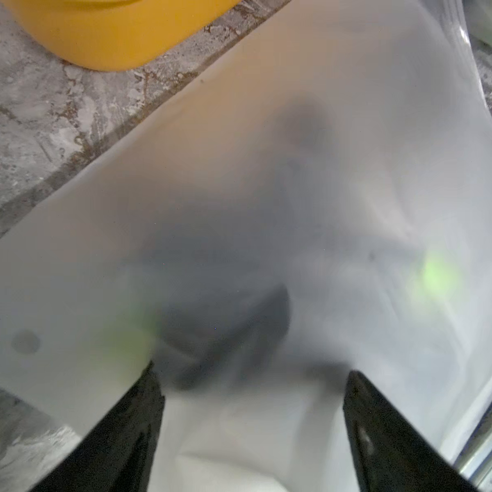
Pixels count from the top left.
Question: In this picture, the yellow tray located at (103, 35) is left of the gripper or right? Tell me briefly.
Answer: Left!

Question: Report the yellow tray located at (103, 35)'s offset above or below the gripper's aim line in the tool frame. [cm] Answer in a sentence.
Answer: The yellow tray located at (103, 35) is 10.5 cm up.

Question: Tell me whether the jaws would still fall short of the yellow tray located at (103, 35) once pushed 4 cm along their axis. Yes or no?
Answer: Yes.

